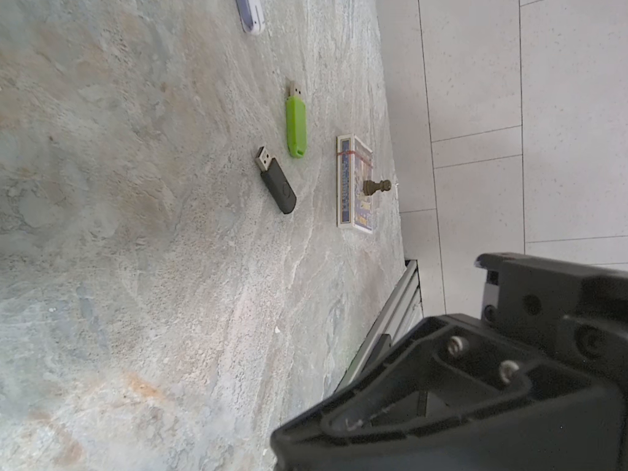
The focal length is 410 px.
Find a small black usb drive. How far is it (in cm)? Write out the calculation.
Pixel: (269, 168)
Opposite edges: (259, 149), (292, 211)
Size in pixels = sqrt((292 - 259)**2 + (211 - 149)**2) = 70 px
True size ~ 5.0 cm
Distance = focal length * true size / size in pixels = 410 * 5.0 / 70 = 29.3 cm
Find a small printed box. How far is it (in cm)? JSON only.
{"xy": [355, 155], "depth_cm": 40.8}
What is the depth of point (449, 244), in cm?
67.6
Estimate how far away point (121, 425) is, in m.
0.19
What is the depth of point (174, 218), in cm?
21.9
